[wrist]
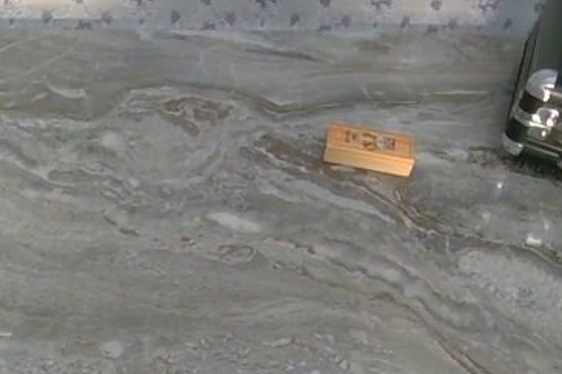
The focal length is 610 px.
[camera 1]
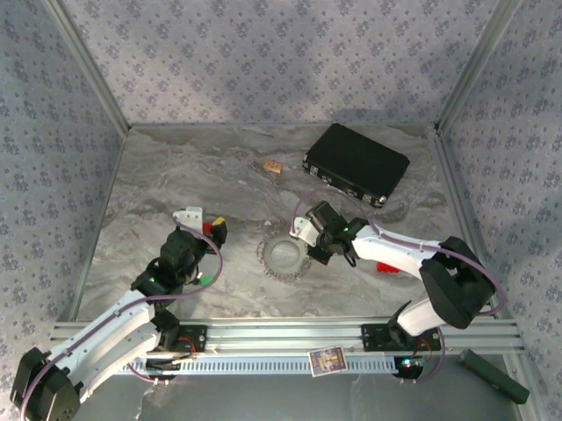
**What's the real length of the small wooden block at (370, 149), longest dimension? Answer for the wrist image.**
6.0 cm

